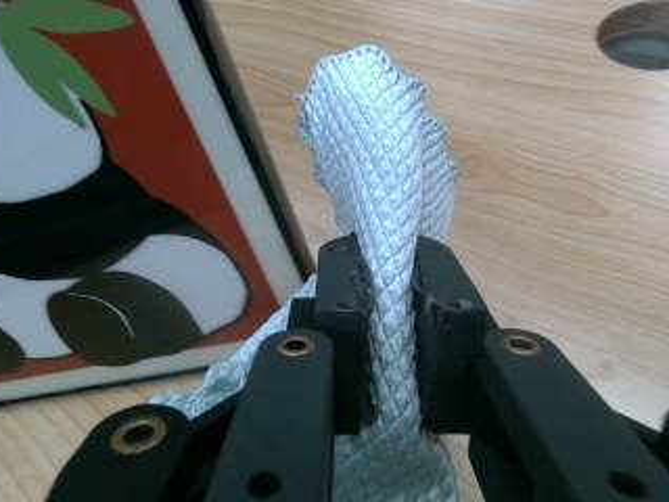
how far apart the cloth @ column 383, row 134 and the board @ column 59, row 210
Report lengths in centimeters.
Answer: 9.4
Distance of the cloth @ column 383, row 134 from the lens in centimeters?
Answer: 10.0
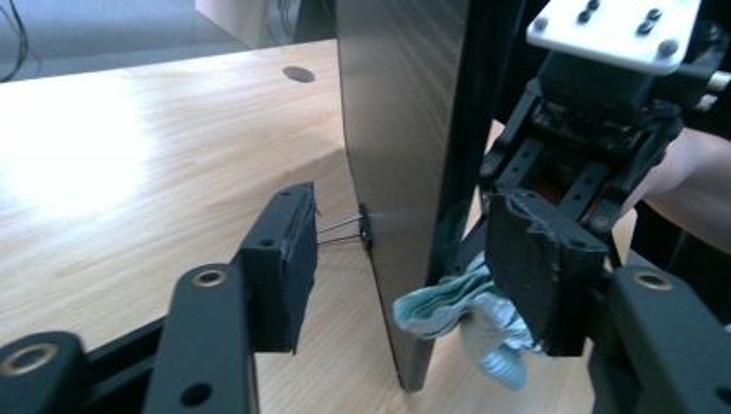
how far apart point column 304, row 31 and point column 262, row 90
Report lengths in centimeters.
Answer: 154.8
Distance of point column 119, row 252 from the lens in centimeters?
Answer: 27.9
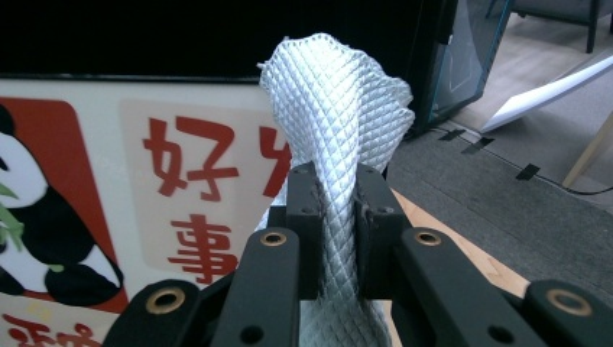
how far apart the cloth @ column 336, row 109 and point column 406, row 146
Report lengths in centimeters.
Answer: 158.5
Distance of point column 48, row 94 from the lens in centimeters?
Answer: 14.9
